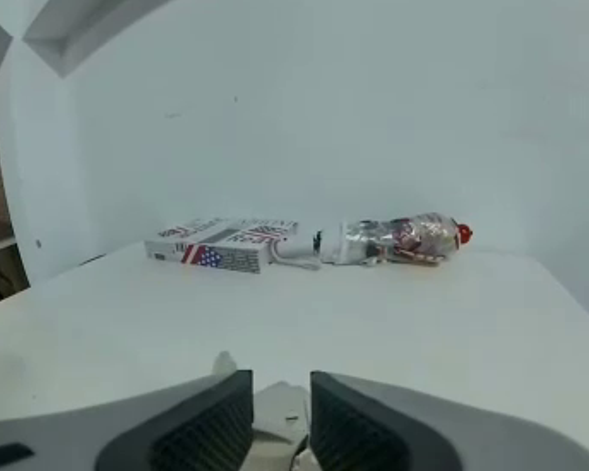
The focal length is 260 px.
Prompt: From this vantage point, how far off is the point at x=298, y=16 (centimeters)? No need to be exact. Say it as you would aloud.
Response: Thirty-eight centimetres.

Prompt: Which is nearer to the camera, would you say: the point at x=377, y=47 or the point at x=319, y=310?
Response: The point at x=319, y=310.

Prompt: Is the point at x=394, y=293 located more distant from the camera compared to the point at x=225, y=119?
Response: No.

